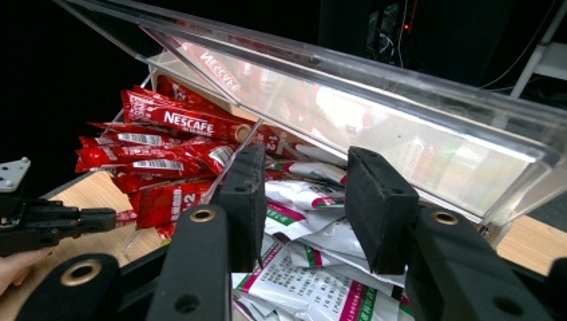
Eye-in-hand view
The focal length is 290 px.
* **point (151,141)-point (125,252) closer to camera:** point (151,141)
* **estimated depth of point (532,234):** 36.7 cm
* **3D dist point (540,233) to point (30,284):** 65.5 cm
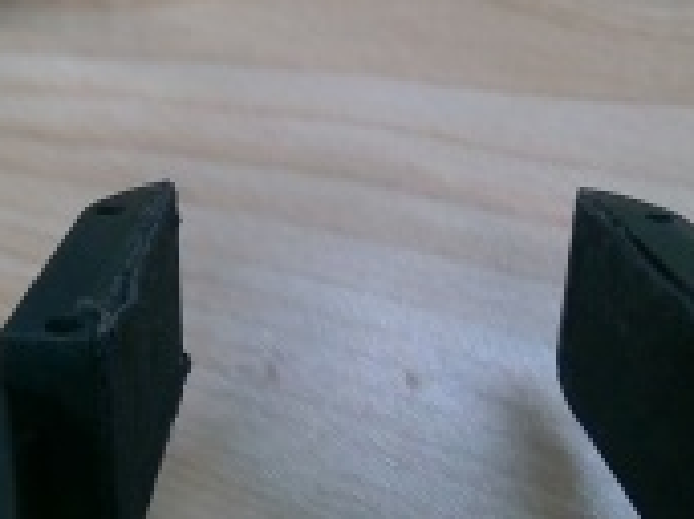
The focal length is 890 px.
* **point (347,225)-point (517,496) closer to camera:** point (517,496)
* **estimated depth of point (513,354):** 12.2 cm
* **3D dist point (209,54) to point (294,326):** 5.5 cm
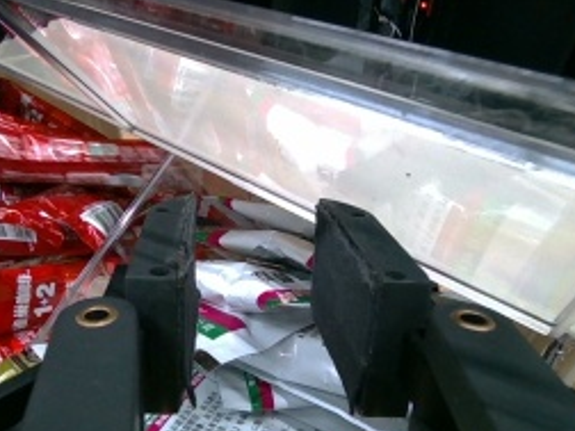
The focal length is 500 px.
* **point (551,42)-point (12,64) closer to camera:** point (12,64)
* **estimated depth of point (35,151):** 20.5 cm
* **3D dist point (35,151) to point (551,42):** 155.0 cm
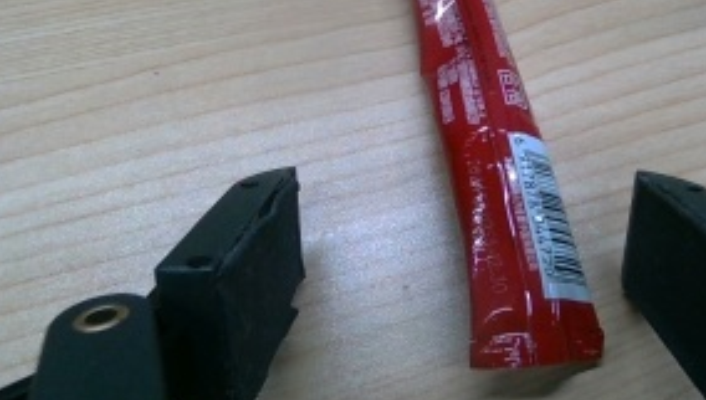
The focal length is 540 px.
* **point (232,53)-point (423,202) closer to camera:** point (423,202)
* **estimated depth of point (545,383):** 9.7 cm
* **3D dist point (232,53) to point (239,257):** 8.2 cm
